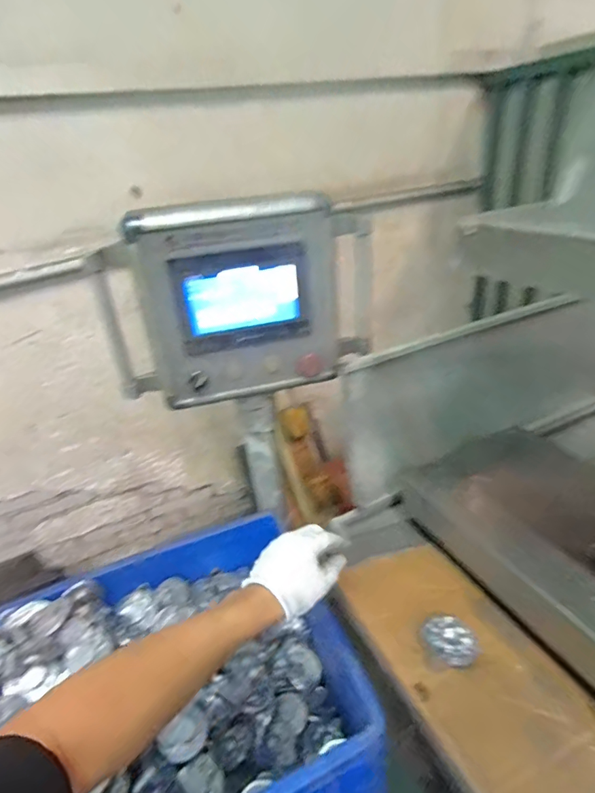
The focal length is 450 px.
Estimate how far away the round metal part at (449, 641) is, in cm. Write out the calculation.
Opposite edges: (421, 640), (477, 640)
Actual span ≈ 6.8 cm
Span in the image = 477 - 421 = 56 px
Depth = focal length * actual span / span in the image = 450 * 6.8 / 56 = 54.6 cm
